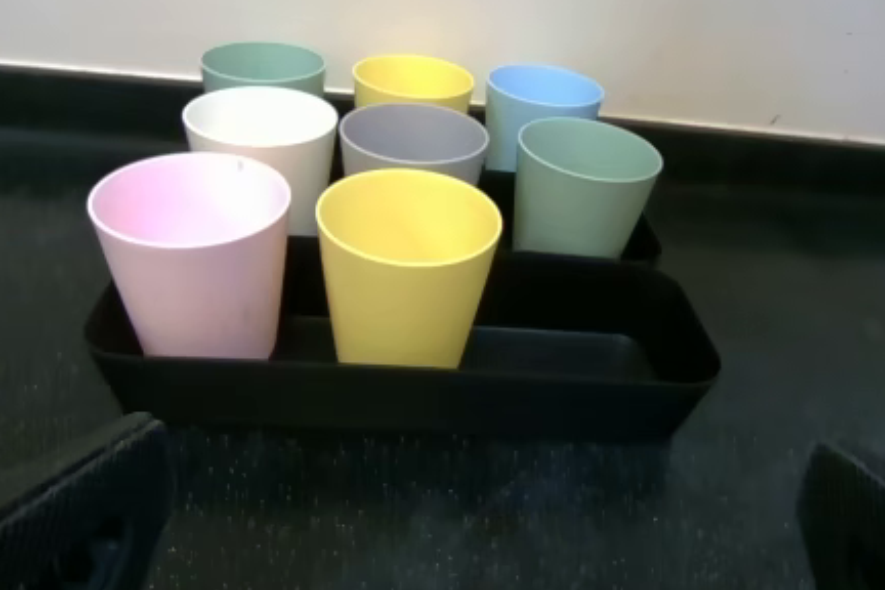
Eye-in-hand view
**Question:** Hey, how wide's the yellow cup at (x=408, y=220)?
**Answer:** Close to 67 mm.

